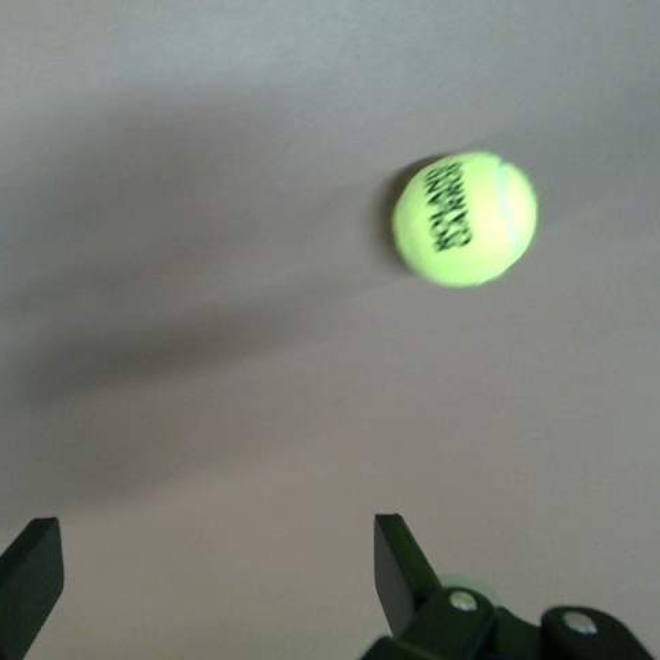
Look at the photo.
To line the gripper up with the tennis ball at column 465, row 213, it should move 11 cm to the right and 10 cm up.
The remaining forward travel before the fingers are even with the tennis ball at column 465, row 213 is 10 cm.
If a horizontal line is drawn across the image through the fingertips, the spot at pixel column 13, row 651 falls below it.
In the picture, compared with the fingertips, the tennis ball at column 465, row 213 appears higher.
